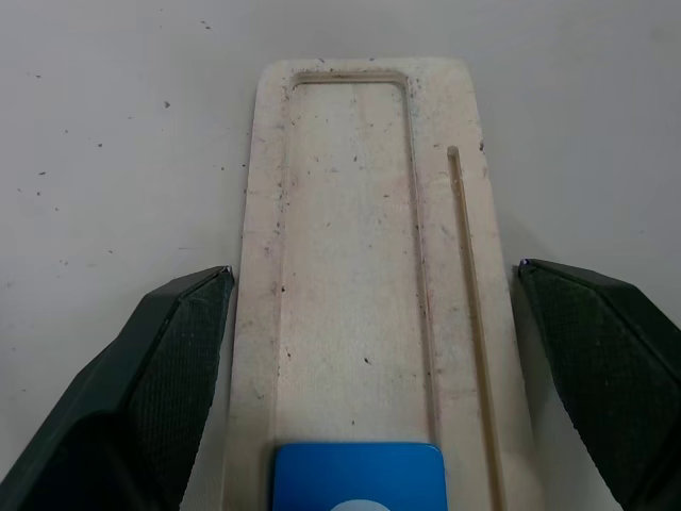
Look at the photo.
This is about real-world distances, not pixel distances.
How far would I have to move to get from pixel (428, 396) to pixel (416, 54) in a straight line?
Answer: around 10.1 centimetres
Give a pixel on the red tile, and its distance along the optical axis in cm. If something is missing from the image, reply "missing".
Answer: missing
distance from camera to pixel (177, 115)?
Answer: around 12.1 centimetres
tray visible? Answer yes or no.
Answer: yes
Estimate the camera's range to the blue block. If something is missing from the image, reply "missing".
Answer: around 7.5 centimetres
